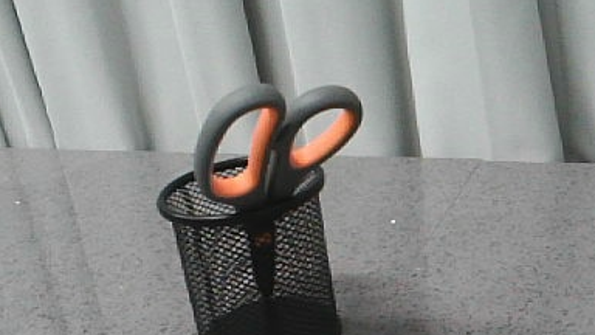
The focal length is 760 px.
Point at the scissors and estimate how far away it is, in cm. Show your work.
Location: (279, 165)
Edge pixels: (197, 145), (340, 148)
Size in the image = √((340 − 197)² + (148 − 145)²) = 143 px
Real size ≈ 6.8 cm
Distance from the camera = focal length × real size / size in the image = 760 × 6.8 / 143 = 36.1 cm
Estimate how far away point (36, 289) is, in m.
0.53
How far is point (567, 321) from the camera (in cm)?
42.1
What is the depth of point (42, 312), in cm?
50.1
